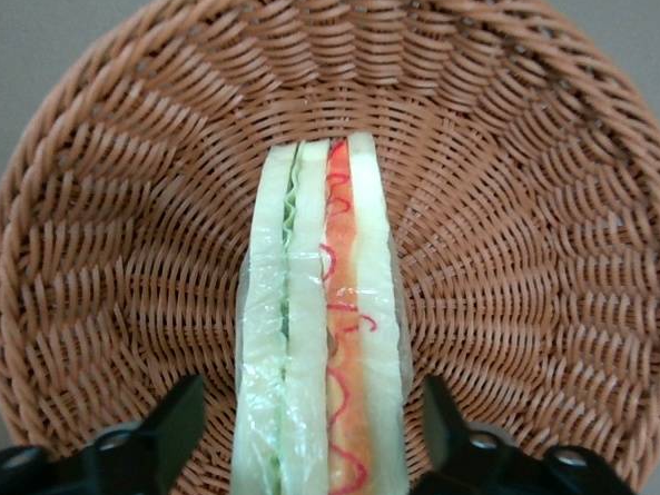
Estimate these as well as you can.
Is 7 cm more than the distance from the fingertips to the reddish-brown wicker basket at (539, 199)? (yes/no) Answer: No
